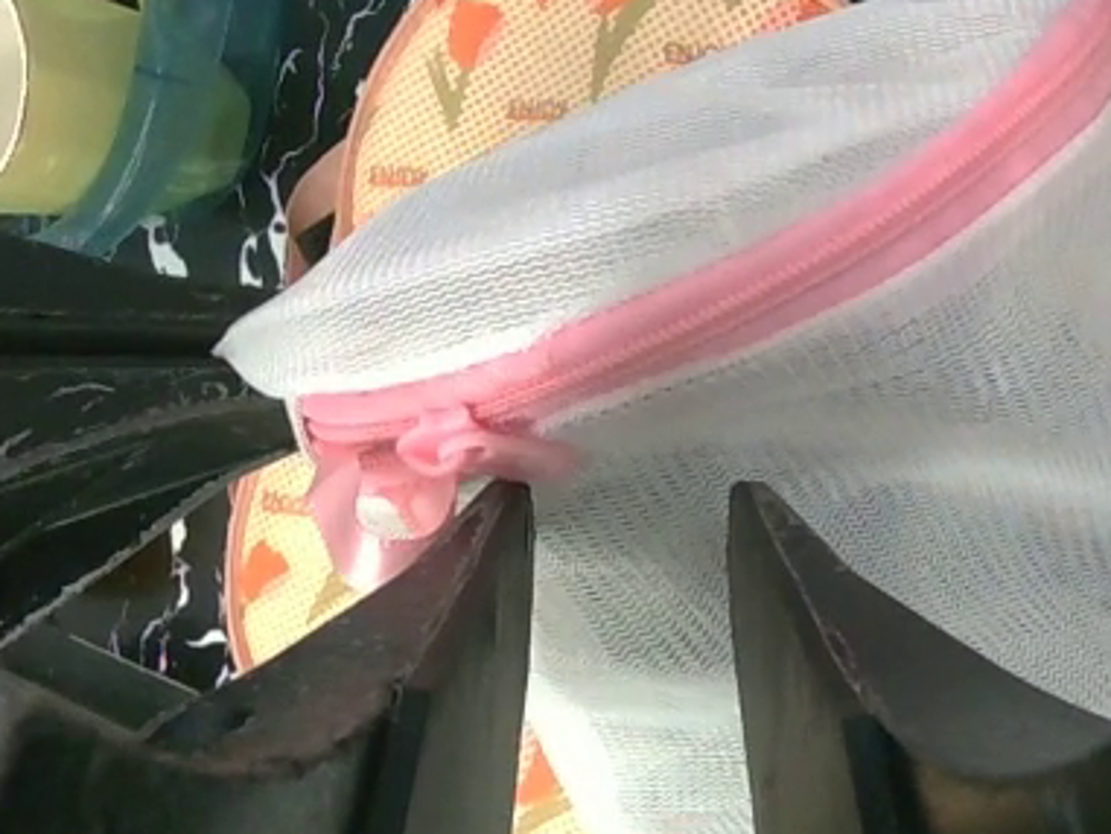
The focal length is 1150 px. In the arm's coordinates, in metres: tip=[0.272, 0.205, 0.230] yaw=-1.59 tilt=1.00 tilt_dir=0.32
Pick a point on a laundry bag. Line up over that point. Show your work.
Laundry bag: pixel (867, 266)
Spot straight below the gripper: (627, 501)
Gap right in the picture ≈ 0.032 m
Gap up in the picture ≈ 0.029 m
Picture right, in the arm's axes = (cos(yaw), sin(yaw)) = (cos(-1.59), sin(-1.59)) = (-0.019, -1.000)
Picture up, in the arm's axes = (-sin(yaw), cos(yaw)) = (1.000, -0.019)
Move = gap right · picture right + gap up · picture up = 0.032 · (-0.019, -1.000) + 0.029 · (1.000, -0.019) = (0.028, -0.033) m
New position = tip + move = (0.272, 0.205) + (0.028, -0.033) = (0.300, 0.172) m
Length of the move = √(0.028² + (-0.033)²) = 0.043 m
Already lined up (within 0.02 m)? 0.043 ≥ 0.02, so no
